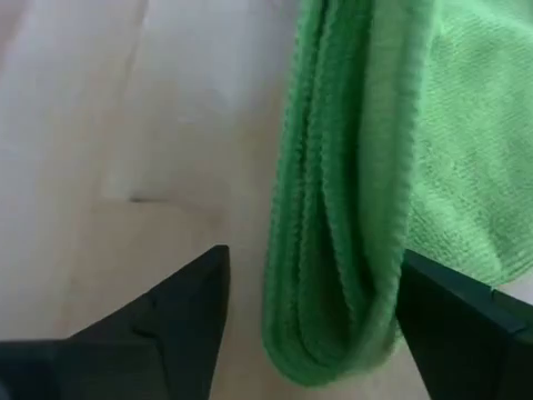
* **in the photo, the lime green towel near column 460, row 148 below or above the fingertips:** above
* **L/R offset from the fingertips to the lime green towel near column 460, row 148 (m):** 0.054 to the right
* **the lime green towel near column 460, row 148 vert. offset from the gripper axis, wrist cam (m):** 0.027 up
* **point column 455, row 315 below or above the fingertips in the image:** below
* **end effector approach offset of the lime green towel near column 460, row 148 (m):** 0.035
